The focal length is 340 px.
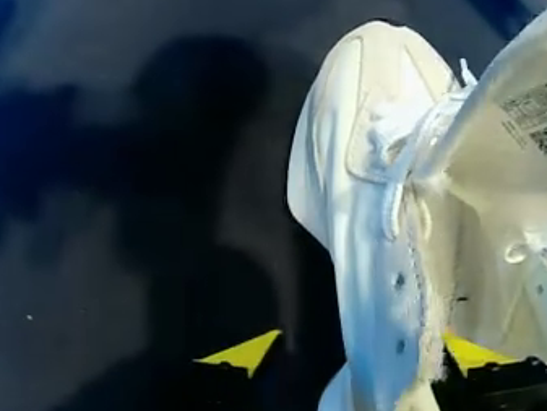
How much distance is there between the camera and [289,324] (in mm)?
175

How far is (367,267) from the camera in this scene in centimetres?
9.3

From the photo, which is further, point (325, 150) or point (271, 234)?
point (271, 234)

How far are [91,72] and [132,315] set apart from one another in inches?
6.65

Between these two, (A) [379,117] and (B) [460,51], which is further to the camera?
(B) [460,51]

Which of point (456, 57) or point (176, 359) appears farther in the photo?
point (456, 57)

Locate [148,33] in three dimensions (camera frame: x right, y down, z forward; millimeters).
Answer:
(-102, -126, 226)

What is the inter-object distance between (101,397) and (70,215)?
0.11 metres

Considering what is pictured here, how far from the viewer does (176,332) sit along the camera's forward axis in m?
0.17

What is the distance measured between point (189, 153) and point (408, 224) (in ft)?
0.48

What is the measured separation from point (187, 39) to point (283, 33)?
0.07m

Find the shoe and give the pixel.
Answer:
[380,166]

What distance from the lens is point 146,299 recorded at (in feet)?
0.58

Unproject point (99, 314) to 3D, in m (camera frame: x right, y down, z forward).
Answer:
(-0.103, 0.060, 0.173)

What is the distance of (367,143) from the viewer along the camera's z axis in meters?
0.11

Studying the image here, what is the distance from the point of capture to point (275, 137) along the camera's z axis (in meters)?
0.20

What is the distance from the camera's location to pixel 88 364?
0.16 metres

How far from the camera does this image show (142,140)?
0.20m
